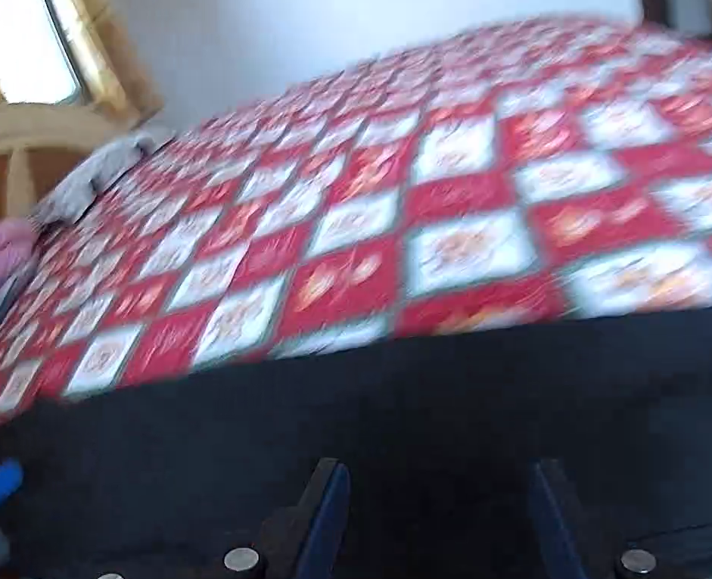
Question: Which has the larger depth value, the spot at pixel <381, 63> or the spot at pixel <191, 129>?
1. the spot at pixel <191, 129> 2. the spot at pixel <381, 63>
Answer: 1

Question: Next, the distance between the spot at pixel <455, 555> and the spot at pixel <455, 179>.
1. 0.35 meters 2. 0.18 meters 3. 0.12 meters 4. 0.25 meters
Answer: 1

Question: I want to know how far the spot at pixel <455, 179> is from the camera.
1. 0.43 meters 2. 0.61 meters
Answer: 1

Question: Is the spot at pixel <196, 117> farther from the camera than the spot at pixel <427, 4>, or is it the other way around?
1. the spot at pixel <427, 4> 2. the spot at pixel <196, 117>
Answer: 2

